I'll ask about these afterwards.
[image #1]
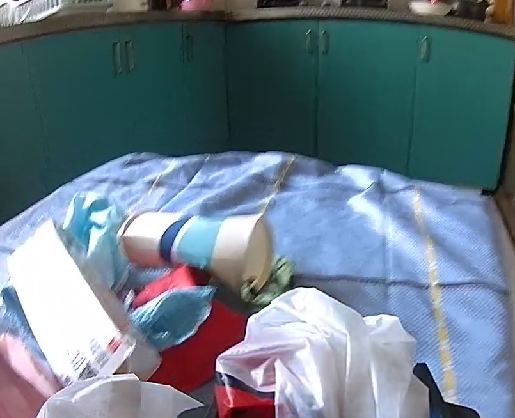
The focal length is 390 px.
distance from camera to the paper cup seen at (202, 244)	23 cm
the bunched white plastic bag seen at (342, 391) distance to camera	8 cm
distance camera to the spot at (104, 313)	16 cm
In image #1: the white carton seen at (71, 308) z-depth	17 cm
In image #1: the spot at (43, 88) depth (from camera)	83 cm
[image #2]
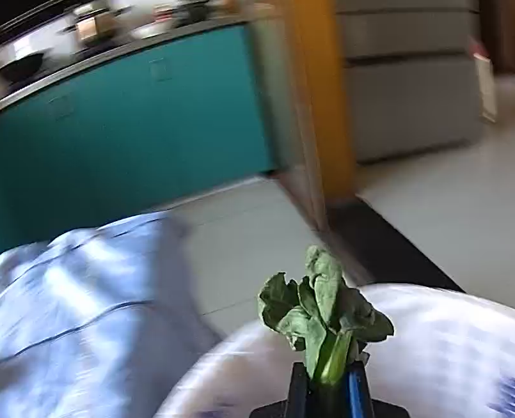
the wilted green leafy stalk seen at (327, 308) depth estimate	10 cm
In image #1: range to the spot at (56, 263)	20 cm
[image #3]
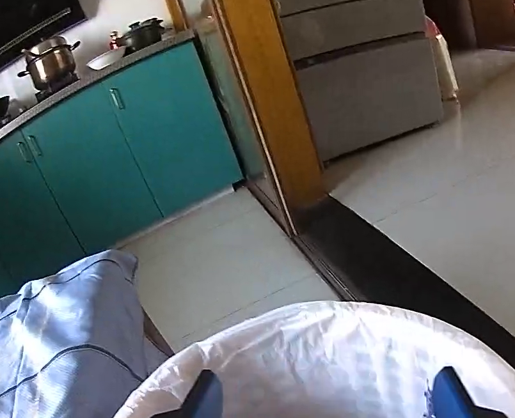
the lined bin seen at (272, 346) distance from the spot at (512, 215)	108 cm
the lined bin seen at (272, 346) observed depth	27 cm
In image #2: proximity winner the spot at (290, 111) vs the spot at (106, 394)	the spot at (106, 394)
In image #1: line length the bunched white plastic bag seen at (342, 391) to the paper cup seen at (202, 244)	16 cm
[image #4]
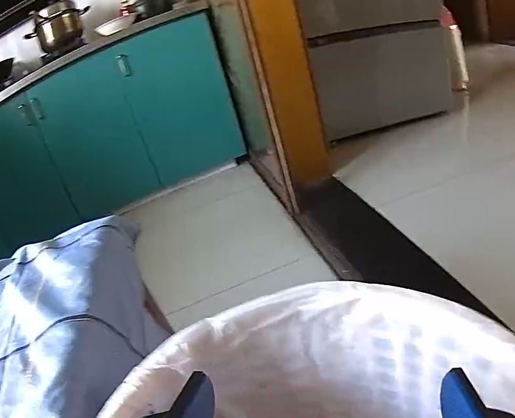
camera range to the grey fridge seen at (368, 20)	151 cm
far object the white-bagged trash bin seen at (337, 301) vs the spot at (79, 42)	the spot at (79, 42)
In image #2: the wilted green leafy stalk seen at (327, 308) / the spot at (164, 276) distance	28 cm
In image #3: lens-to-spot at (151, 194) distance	175 cm
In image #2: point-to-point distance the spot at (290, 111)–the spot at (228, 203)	57 cm
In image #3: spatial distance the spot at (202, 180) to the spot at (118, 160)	40 cm
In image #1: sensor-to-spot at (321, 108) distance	168 cm
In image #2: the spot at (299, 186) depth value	144 cm
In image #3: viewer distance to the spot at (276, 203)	135 cm
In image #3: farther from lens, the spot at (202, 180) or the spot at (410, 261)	the spot at (202, 180)
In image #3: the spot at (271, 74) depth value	124 cm
